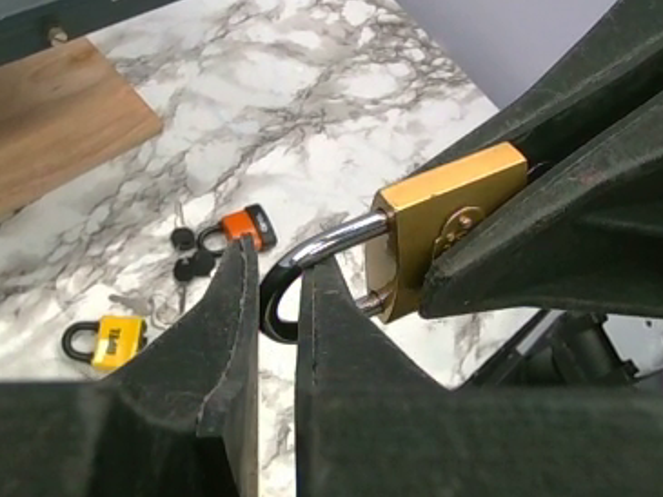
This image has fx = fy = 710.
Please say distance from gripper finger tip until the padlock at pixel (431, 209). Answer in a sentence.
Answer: The distance from the fingertips to the padlock at pixel (431, 209) is 3.1 cm.
